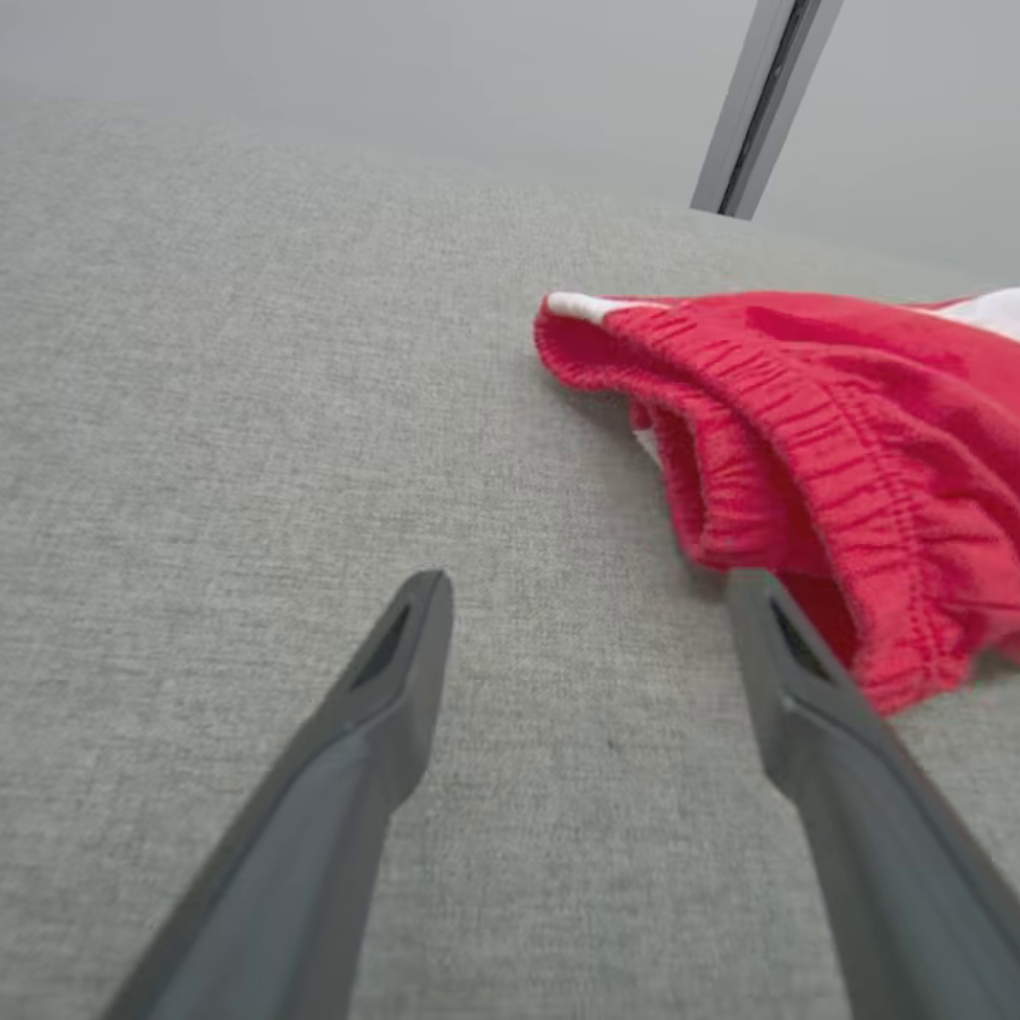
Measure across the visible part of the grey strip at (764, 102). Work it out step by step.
Actual size: about 6.6 cm
Opposite edges: (728, 88), (794, 114)
Size in pixels = sqrt((794 - 728)^2 + (114 - 88)^2) = 71 px
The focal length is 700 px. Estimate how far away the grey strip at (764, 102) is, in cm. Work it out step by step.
Distance from the camera = focal length * actual size / size in pixels = 700 * 6.6 / 71 = 65.1 cm
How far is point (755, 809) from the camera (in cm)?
12.7
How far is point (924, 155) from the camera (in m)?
0.66
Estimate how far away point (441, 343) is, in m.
0.20
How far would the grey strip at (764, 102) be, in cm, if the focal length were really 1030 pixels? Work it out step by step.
Distance from the camera = focal length * actual size / size in pixels = 1030 * 6.6 / 71 = 95.7 cm
